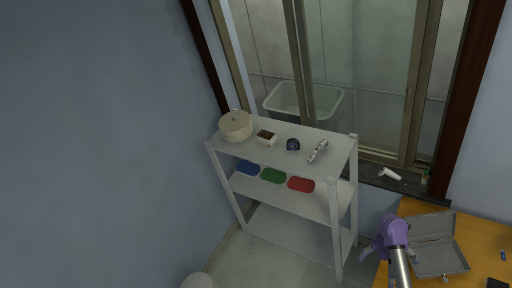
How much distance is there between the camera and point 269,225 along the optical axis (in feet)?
8.642

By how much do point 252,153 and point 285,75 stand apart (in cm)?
117.5

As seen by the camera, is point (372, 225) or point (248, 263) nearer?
point (372, 225)

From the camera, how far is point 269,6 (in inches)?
94.64

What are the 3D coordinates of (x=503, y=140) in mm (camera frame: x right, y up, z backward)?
(1062, 15, -1410)

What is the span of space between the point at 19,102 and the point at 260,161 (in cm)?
110.4

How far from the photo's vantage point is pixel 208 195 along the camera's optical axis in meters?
2.472

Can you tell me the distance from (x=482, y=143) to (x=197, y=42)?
155.6 cm

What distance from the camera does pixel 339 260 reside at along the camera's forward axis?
2144mm

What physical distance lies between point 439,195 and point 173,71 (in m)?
1.645

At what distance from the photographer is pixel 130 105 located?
5.576ft

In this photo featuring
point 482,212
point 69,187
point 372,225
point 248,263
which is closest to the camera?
point 69,187

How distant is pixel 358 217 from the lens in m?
2.388

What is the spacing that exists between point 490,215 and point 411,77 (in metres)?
0.875

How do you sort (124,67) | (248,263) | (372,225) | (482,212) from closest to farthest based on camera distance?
(124,67), (482,212), (372,225), (248,263)

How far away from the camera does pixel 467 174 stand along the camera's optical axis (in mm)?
1630

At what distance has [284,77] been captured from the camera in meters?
2.797

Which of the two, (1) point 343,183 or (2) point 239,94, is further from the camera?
(2) point 239,94

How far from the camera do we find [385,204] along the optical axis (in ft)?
6.970

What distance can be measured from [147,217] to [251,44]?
1610 millimetres

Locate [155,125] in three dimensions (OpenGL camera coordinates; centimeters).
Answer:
(-57.3, 10.6, -187.4)

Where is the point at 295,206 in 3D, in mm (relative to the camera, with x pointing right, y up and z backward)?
(244, -386, -2026)
